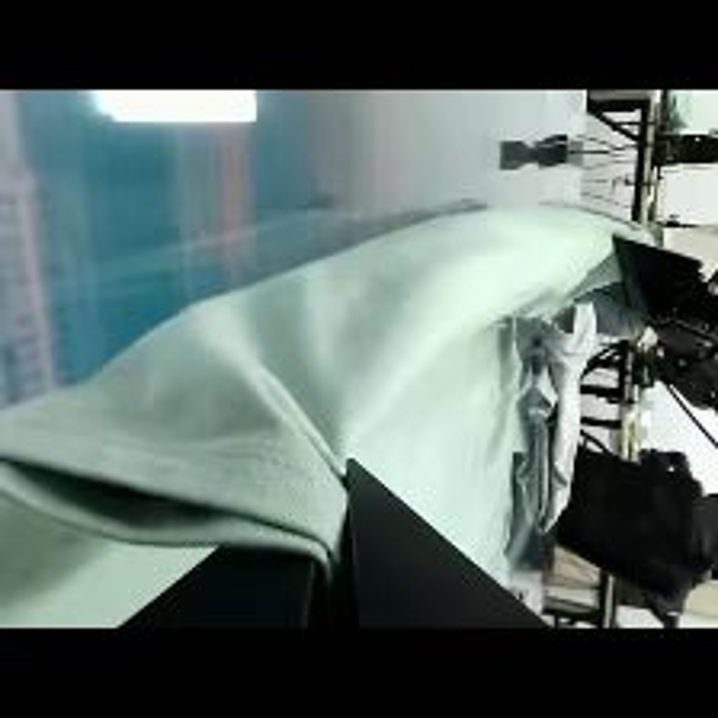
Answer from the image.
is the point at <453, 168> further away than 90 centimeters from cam nope
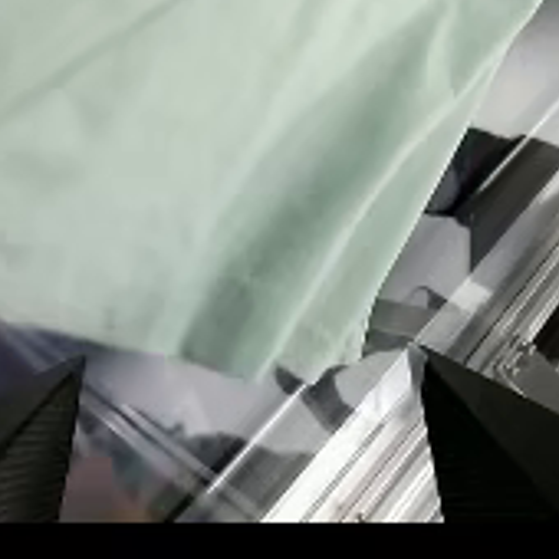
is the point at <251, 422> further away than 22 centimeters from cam yep
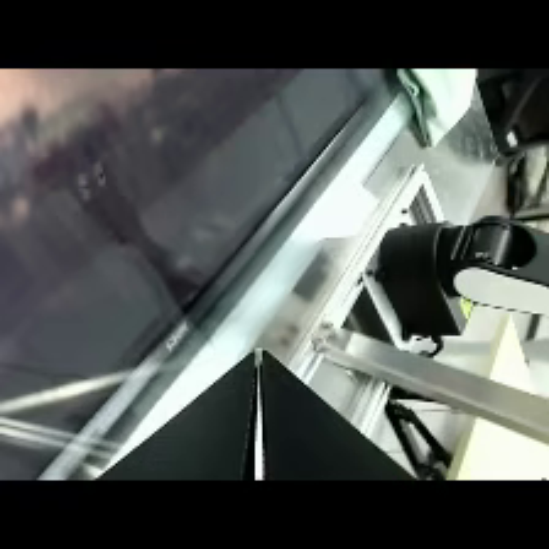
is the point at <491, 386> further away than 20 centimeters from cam yep
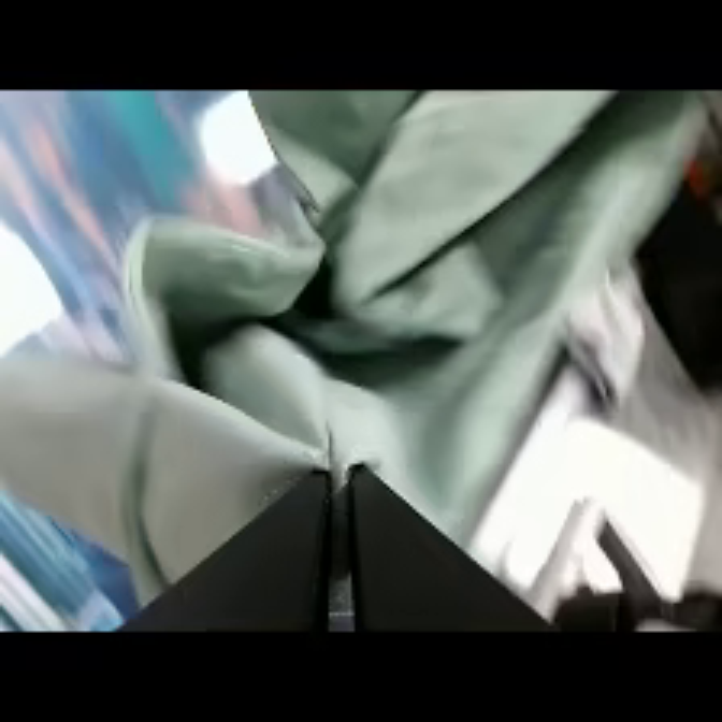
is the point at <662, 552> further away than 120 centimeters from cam nope
